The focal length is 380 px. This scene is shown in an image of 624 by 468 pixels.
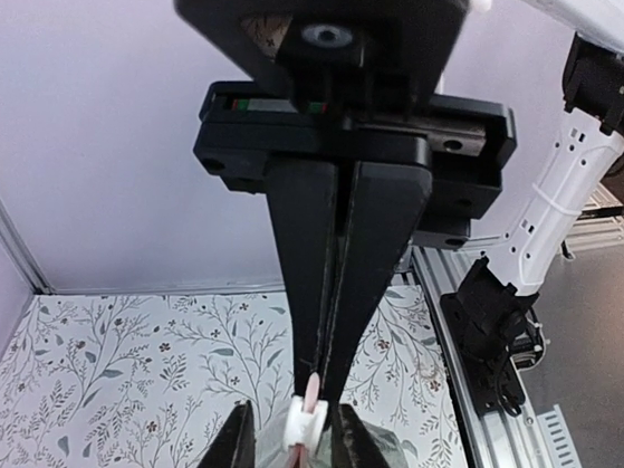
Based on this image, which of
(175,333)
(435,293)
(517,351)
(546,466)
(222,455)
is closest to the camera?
(222,455)

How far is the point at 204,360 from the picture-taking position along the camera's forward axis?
0.49 m

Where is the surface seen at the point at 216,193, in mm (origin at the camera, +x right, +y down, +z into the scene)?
(-142, -60, 551)

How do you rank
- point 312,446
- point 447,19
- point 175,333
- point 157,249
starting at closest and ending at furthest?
point 447,19, point 312,446, point 175,333, point 157,249

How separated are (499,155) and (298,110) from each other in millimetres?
63

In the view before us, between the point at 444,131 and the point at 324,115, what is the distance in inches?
1.43

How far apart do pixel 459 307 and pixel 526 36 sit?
0.40 metres

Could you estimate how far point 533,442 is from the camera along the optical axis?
14.21 inches

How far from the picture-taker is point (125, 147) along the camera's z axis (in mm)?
490

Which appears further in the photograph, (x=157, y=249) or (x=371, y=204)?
(x=157, y=249)

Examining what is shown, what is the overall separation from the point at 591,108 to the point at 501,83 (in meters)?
0.22

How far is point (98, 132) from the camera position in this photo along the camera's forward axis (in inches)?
18.53

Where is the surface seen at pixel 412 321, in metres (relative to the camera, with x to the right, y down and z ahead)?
(0.146, 0.126, 0.529)

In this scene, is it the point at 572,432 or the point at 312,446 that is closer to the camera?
the point at 312,446

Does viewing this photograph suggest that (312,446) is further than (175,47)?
No

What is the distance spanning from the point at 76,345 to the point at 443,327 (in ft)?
1.85

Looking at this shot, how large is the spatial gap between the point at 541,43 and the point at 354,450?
0.58m

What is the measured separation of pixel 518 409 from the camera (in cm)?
39.3

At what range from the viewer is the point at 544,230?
32.9cm

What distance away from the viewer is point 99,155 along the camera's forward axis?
19.38 inches

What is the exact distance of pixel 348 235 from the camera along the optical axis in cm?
9.8

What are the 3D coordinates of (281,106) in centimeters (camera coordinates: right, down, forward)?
(-0.9, -3.8, 10.8)

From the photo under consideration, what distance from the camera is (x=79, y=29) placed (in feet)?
1.24
